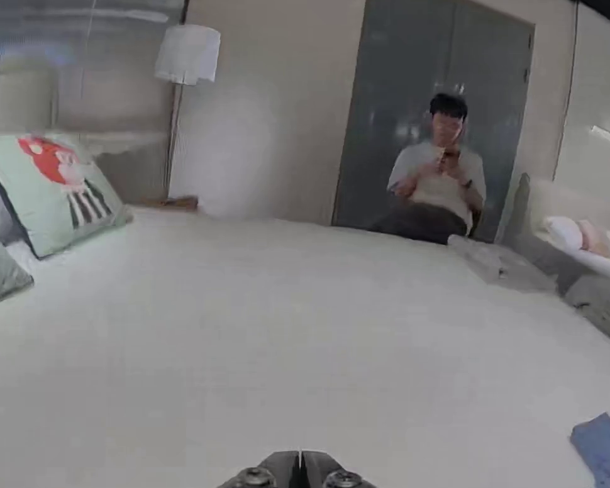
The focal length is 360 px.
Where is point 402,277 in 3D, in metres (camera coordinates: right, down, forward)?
(0.250, 0.081, 0.895)

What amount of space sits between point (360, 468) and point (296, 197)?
102.30 inches

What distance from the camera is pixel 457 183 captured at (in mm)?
1682

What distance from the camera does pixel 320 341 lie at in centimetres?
54.3

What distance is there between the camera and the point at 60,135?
934mm

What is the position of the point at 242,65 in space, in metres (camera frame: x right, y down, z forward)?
(-0.475, -1.403, 2.564)

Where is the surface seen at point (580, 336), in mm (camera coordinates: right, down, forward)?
(691, 201, 697)

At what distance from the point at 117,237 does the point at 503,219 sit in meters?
2.956

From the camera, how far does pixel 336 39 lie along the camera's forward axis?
2.503 m

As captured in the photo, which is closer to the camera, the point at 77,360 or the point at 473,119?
the point at 77,360

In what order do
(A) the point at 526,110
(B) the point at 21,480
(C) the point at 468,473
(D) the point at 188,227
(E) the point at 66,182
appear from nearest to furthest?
(B) the point at 21,480
(C) the point at 468,473
(E) the point at 66,182
(D) the point at 188,227
(A) the point at 526,110

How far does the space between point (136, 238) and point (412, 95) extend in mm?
2407

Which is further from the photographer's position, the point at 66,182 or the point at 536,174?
the point at 536,174

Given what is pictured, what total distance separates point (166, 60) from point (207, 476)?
2170mm

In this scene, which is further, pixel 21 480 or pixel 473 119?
pixel 473 119

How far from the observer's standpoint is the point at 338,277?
2.735 ft

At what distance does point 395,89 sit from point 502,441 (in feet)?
8.890

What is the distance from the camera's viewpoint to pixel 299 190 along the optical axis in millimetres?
2817

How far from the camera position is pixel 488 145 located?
266.8 centimetres

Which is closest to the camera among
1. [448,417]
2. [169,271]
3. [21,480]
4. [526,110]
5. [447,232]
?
[21,480]

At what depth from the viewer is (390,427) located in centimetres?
37.1

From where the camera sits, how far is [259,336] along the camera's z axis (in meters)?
0.534

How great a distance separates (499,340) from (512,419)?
0.249 meters
